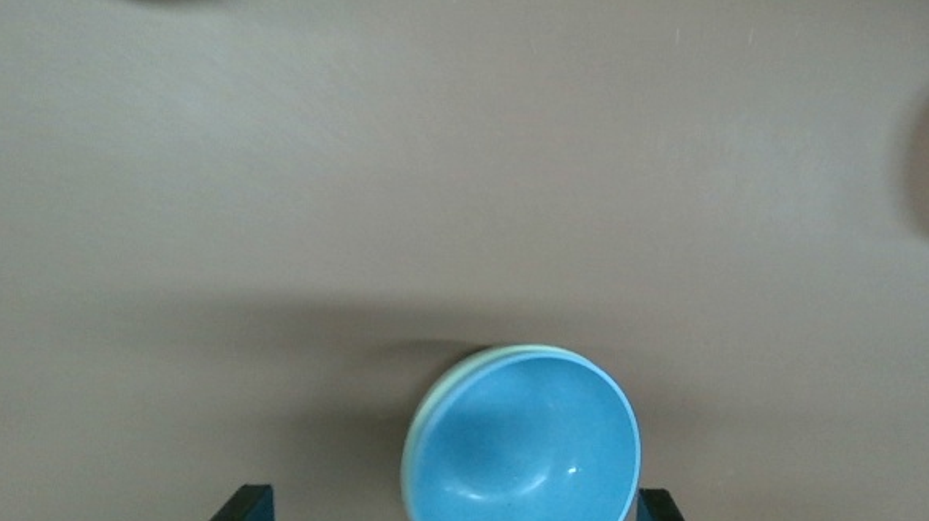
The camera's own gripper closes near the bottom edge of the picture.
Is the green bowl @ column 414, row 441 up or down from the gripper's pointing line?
down
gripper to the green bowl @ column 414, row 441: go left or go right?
left
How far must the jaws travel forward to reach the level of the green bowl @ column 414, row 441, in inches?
6.4
